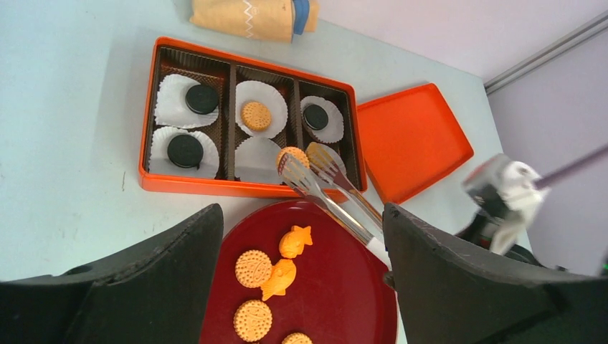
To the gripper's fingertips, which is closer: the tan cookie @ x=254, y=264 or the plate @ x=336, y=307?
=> The tan cookie.
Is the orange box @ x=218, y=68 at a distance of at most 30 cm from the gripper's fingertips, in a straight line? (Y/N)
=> N.
